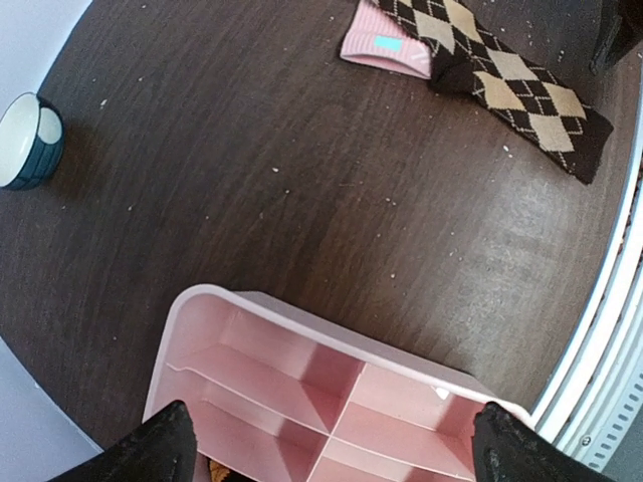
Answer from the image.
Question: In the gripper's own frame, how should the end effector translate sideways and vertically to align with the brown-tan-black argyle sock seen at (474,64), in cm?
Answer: 12.1 cm to the right and 13.3 cm up.

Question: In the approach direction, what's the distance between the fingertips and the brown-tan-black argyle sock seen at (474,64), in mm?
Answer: About 226 mm.

